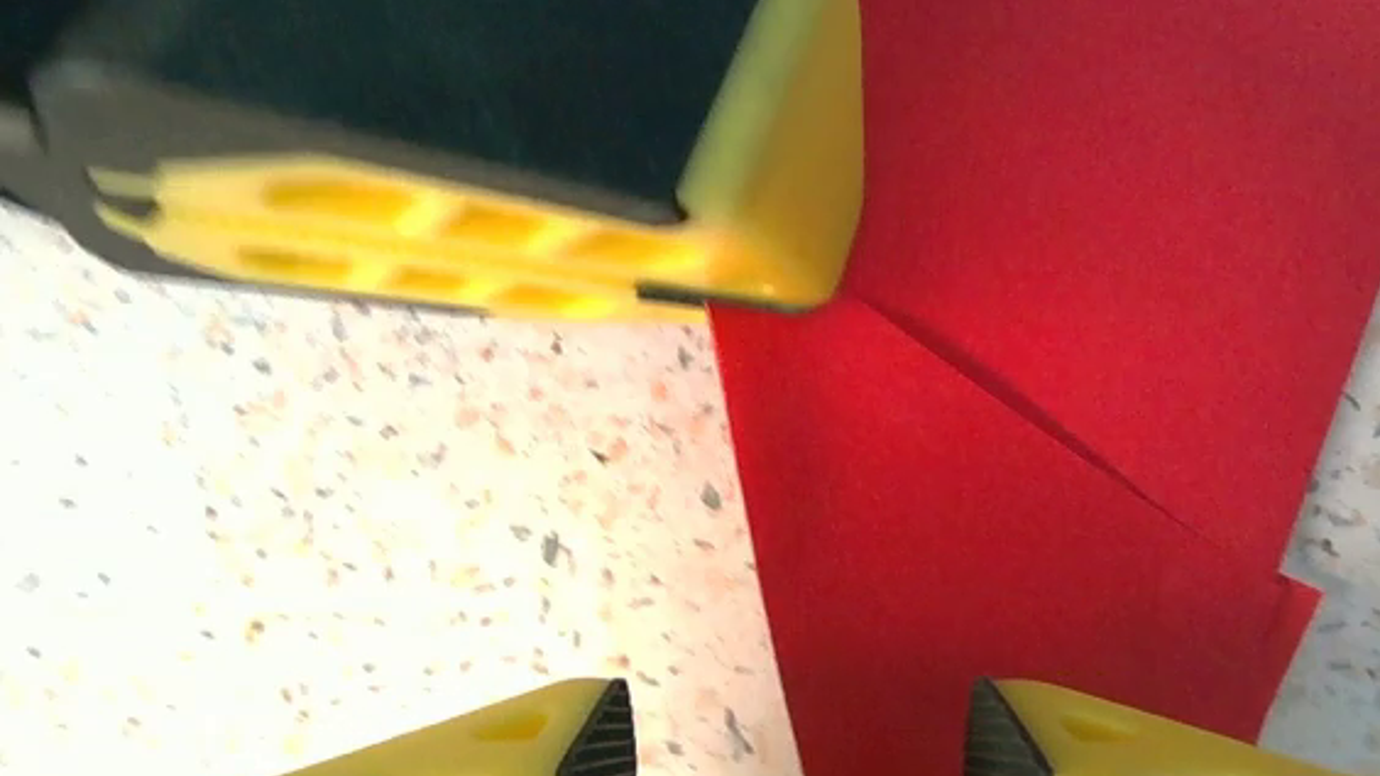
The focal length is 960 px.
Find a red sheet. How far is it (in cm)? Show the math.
Pixel: (1156, 104)
Endpoints: (800, 318), (1312, 457)
Size in the image = √((1312 − 800)² + (457 − 318)²) = 531 px
Real size ≈ 7.6 cm
Depth = focal length × real size ÷ size in the image = 960 × 7.6 ÷ 531 = 13.7 cm
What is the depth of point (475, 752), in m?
0.07
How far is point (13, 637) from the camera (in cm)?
16.2
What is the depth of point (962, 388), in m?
0.14
